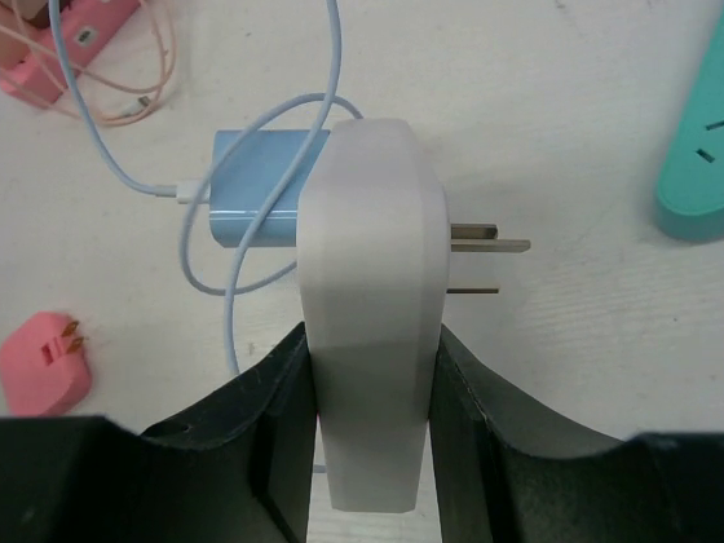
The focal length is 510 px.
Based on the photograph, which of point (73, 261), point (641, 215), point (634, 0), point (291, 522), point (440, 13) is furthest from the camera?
point (73, 261)

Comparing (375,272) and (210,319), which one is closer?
(375,272)

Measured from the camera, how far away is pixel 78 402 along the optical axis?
33.3cm

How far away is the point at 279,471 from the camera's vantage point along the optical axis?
0.09m

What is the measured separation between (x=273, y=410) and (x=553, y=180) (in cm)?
21.0

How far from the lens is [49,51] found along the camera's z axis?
37.1cm

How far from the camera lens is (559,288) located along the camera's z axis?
238mm

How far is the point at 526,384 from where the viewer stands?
0.23 meters

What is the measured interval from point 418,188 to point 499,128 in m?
0.18

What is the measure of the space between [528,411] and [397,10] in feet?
0.94

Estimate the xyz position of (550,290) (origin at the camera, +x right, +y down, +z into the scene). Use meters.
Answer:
(0.090, 0.009, 0.240)

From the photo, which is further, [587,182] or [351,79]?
[351,79]

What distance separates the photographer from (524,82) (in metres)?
0.27

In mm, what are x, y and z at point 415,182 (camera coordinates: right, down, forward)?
(11, -18, 103)

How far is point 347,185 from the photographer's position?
102 mm

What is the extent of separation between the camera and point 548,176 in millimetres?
251

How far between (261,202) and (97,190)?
0.25 metres

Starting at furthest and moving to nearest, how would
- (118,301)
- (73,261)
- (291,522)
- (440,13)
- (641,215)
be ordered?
(73,261), (118,301), (440,13), (641,215), (291,522)

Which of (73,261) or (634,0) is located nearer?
(634,0)

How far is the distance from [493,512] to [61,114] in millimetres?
449

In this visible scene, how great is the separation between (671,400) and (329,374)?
17.1 cm

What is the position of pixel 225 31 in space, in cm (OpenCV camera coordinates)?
(-9.5, -16.6, 35.5)

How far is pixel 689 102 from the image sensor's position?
0.21 meters
